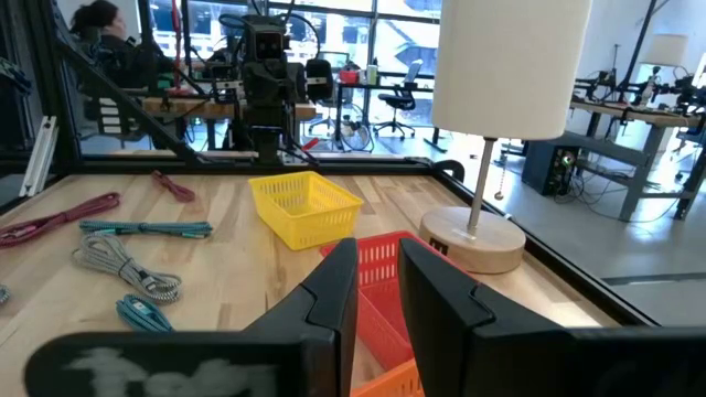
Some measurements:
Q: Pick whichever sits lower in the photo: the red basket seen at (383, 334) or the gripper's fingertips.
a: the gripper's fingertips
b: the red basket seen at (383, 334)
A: b
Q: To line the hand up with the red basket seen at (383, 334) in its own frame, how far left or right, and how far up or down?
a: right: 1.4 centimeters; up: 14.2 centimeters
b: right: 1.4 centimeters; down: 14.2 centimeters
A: b
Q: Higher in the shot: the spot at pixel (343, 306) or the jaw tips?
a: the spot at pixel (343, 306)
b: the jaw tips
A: b
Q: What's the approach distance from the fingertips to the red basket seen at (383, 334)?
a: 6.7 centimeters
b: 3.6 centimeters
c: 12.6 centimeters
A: c
